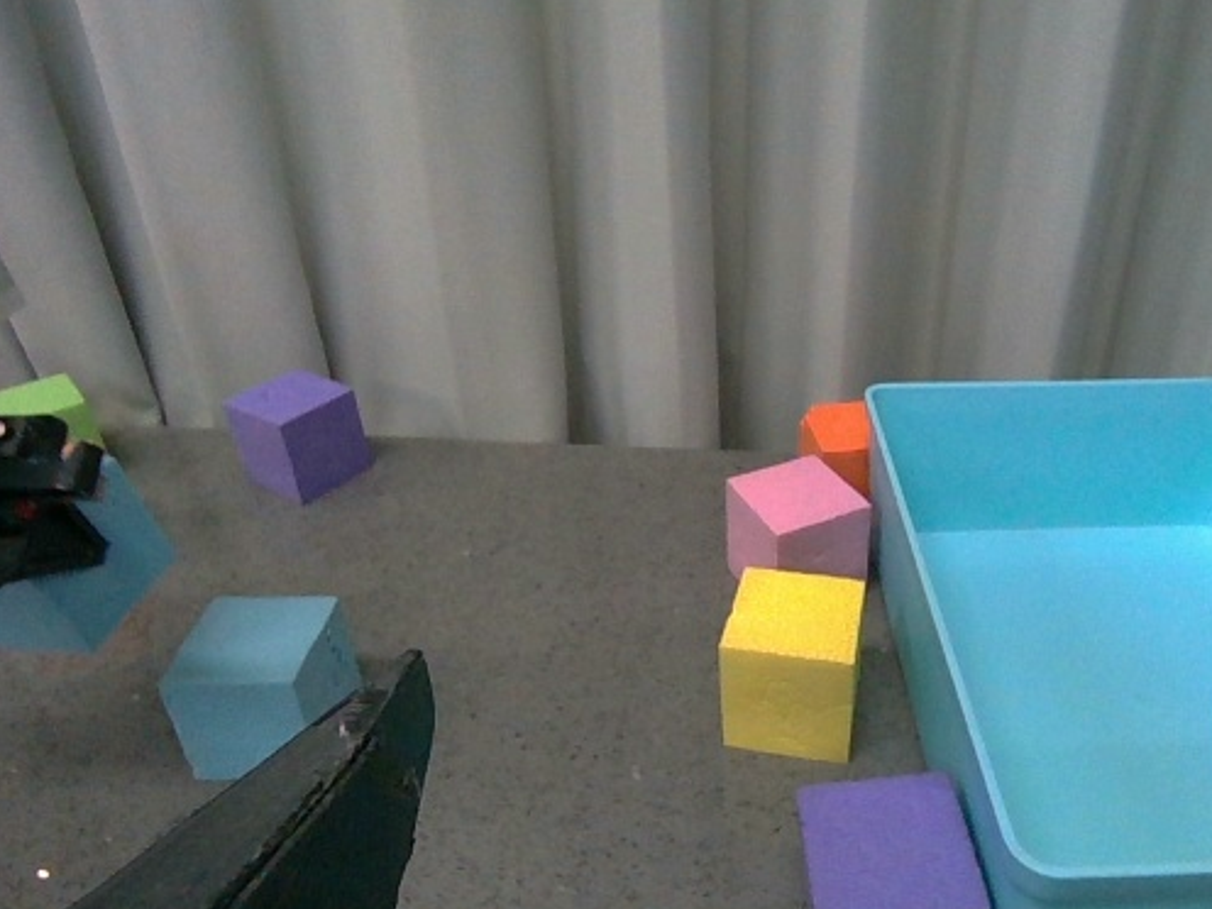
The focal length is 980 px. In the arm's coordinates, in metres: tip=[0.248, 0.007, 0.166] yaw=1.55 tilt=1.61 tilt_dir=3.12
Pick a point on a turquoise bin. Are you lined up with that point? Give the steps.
Turquoise bin: at (1125, 670)
Going straight down, the gripper lands: below the image
Gap right in the image ≈ 0.185 m
Gap up in the image ≈ 0.310 m
Image right, in the arm's axes = (cos(yaw), sin(yaw)) = (cos(1.55), sin(1.55)) = (0.021, 1.000)
Image up, in the arm's axes = (-sin(yaw), cos(yaw)) = (-1.000, 0.021)
Move = gap right × image right + gap up × image up = 0.185 × (0.021, 1.000) + 0.310 × (-1.000, 0.021) = (-0.306, 0.192) m
New position = tip + move = (0.248, 0.007) + (-0.306, 0.192) = (-0.058, 0.199) m
Distance to move = √((-0.306)² + 0.192²) = 0.361 m
Lined up (within 0.02 m)? 0.361 ≥ 0.02, so no
